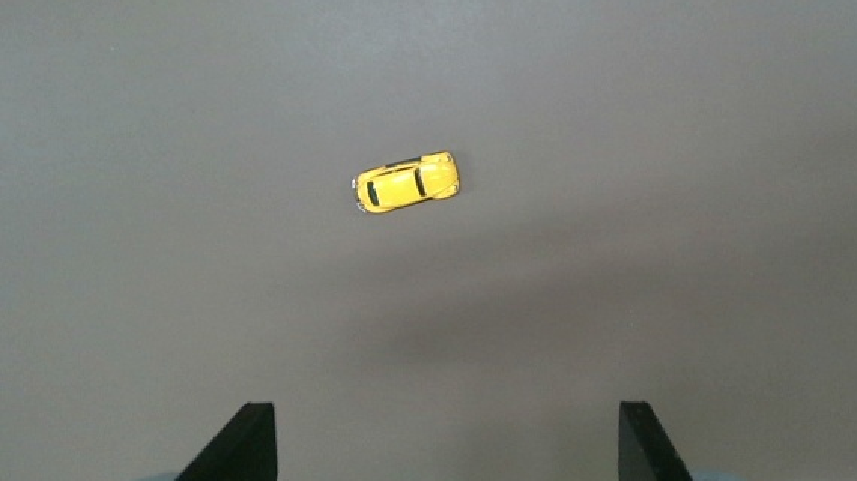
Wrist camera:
Input: For my lab report, what is the width of the car, in centimetres?
Output: around 4.5 centimeters
Input: How long is the car please, in centimetres?
Output: around 10.9 centimeters
